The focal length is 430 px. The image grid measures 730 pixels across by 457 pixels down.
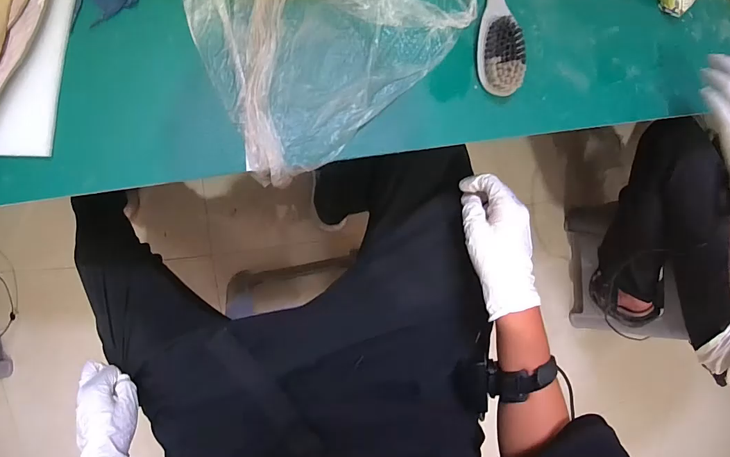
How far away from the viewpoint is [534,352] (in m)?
0.41

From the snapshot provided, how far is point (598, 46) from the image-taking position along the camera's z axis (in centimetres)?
40.1

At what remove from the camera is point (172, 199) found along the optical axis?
997 mm

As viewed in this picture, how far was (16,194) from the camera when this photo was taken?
0.30 metres

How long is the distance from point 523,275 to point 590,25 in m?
0.29

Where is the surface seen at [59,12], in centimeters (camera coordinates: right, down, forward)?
(-29.1, -20.4, 29.1)

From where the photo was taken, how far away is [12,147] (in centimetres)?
29.0

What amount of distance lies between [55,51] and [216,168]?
20.2 centimetres

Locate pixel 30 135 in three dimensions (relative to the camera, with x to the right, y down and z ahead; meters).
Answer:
(-0.304, -0.077, 0.294)

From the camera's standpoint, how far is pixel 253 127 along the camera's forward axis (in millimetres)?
338

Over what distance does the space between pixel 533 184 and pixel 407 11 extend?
91.8 centimetres

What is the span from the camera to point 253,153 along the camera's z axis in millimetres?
339

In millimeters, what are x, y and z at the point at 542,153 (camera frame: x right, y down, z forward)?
(519, -199, 1141)

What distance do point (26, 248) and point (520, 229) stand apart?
49.46 inches

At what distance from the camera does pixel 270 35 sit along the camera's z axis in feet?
1.11

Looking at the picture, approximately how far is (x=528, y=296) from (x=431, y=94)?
229 millimetres

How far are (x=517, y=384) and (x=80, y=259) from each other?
61.6 centimetres

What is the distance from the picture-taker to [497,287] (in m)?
0.42
